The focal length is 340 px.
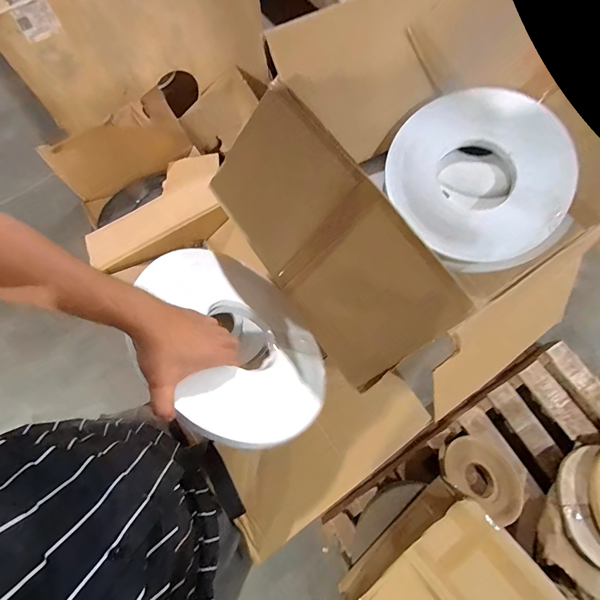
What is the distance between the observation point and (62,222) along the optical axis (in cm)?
157.3

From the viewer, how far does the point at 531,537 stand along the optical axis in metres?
1.100

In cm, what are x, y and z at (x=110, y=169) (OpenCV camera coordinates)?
(-65.3, -45.0, 116.9)

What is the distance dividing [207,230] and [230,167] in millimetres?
324

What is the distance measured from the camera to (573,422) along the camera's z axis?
127.0 centimetres

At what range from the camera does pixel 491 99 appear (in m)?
0.536

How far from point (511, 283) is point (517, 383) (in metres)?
1.016

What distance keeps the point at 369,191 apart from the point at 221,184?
0.897 feet

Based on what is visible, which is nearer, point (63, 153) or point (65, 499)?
point (65, 499)

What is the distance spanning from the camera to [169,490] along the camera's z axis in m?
0.379

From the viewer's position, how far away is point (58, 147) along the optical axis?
1.027 meters

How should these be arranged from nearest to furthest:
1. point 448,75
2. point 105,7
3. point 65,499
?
point 65,499
point 448,75
point 105,7

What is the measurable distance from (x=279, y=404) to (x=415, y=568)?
2.230ft

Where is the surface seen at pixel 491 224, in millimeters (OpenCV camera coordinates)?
(300, -119, 533)

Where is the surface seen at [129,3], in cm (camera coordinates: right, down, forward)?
(-52.4, -90.9, 104.0)

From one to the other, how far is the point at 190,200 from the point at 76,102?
0.776m

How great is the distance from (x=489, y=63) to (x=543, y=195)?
284 mm

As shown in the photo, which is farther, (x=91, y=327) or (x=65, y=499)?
(x=91, y=327)

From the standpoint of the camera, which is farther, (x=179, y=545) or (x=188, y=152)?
(x=188, y=152)

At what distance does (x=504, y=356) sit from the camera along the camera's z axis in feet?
2.761

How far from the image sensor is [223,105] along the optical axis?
1.522m

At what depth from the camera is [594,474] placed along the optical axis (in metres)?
1.101

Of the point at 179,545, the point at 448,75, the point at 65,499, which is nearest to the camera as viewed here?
the point at 65,499
